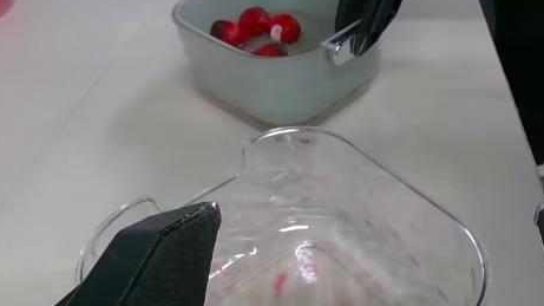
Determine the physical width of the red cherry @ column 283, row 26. Roughly 27 millimeters
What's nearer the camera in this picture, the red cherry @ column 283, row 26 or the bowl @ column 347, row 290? The bowl
